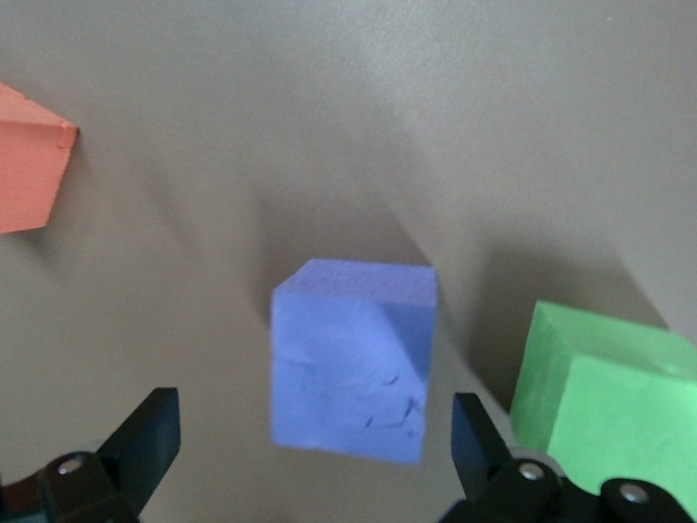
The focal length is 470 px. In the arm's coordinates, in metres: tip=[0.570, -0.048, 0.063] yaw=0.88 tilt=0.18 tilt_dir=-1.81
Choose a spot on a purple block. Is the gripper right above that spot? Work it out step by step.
Purple block: pixel (353, 361)
Going straight down, the gripper lands at: (323, 400)
Gap right in the picture ≈ 0.012 m
Gap up in the picture ≈ 0.017 m
Picture right, in the arm's axes = (cos(yaw), sin(yaw)) = (cos(0.88), sin(0.88)) = (0.637, 0.771)
Picture up, in the arm's axes = (-sin(yaw), cos(yaw)) = (-0.771, 0.637)
Move = gap right × picture right + gap up × picture up = 0.012 × (0.637, 0.771) + 0.017 × (-0.771, 0.637) = (-0.005, 0.020) m
New position = tip + move = (0.570, -0.048) + (-0.005, 0.020) = (0.565, -0.028) m
Length of the move = √((-0.005)² + 0.020²) = 0.021 m
Lined up (within 0.02 m)? 0.021 ≥ 0.02, so no
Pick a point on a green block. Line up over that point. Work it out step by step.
Green block: pixel (612, 408)
Going straight down, the gripper lands at: (323, 400)
Gap right in the picture ≈ 0.101 m
Gap up in the picture ≈ 0.004 m
Picture right, in the arm's axes = (cos(yaw), sin(yaw)) = (cos(0.88), sin(0.88)) = (0.637, 0.771)
Picture up, in the arm's axes = (-sin(yaw), cos(yaw)) = (-0.771, 0.637)
Move = gap right × picture right + gap up × picture up = 0.101 × (0.637, 0.771) + 0.004 × (-0.771, 0.637) = (0.061, 0.080) m
New position = tip + move = (0.570, -0.048) + (0.061, 0.080) = (0.631, 0.032) m
Length of the move = √(0.061² + 0.080²) = 0.101 m
Lined up to begin with (within 0.02 m)? 0.101 ≥ 0.02, so no
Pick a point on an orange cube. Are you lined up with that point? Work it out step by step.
Orange cube: pixel (6, 163)
Going straight down, the gripper lands at: (323, 400)
Gap right in the picture ≈ -0.145 m
Gap up in the picture ≈ 0.091 m
Picture right, in the arm's axes = (cos(yaw), sin(yaw)) = (cos(0.88), sin(0.88)) = (0.637, 0.771)
Picture up, in the arm's axes = (-sin(yaw), cos(yaw)) = (-0.771, 0.637)
Move = gap right × picture right + gap up × picture up = -0.145 × (0.637, 0.771) + 0.091 × (-0.771, 0.637) = (-0.163, -0.054) m
New position = tip + move = (0.570, -0.048) + (-0.163, -0.054) = (0.407, -0.102) m
Length of the move = √((-0.163)² + (-0.054)²) = 0.172 m
Lined up (within 0.02 m)? 0.172 ≥ 0.02, so no
